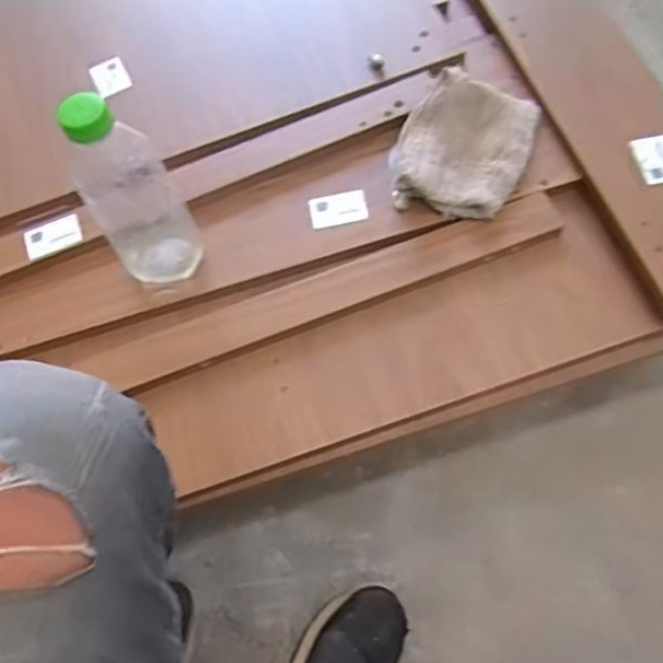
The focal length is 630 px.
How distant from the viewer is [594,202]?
25.87 inches

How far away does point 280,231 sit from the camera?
691mm

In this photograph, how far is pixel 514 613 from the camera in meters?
0.641

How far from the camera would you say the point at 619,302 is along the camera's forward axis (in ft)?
2.012

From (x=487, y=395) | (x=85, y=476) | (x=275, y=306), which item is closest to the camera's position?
(x=85, y=476)

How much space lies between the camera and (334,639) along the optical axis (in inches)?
22.70

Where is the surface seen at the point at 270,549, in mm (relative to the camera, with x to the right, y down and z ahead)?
(-68, 244, 700)

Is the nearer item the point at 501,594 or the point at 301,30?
the point at 501,594

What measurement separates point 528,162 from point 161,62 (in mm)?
468

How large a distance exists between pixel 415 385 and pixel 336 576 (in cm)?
23.5

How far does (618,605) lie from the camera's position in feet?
2.088

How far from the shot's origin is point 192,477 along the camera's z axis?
584 millimetres

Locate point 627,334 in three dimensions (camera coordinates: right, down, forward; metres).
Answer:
(0.285, 0.003, 0.603)

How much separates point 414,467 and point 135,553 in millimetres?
442

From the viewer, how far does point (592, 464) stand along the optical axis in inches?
27.36

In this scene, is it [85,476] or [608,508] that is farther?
[608,508]

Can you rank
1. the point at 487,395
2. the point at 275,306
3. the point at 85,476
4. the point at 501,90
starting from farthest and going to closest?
1. the point at 501,90
2. the point at 275,306
3. the point at 487,395
4. the point at 85,476

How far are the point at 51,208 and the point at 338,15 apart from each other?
16.46 inches

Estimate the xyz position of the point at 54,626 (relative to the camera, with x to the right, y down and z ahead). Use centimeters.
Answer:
(-13.0, 13.8, 29.3)

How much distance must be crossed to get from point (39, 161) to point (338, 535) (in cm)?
56.0

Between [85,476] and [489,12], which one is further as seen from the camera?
[489,12]

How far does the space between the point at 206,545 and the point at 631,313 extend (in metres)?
0.509

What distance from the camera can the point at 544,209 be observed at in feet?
2.162
